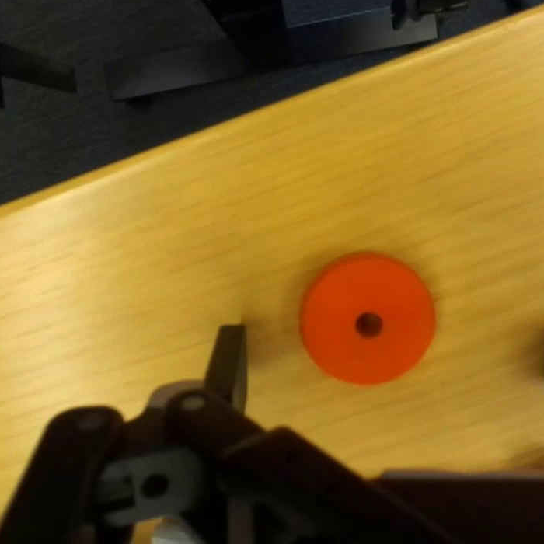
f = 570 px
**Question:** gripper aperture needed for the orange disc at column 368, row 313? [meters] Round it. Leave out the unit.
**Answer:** 0.04

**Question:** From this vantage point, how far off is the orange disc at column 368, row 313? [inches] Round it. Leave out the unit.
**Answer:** 6

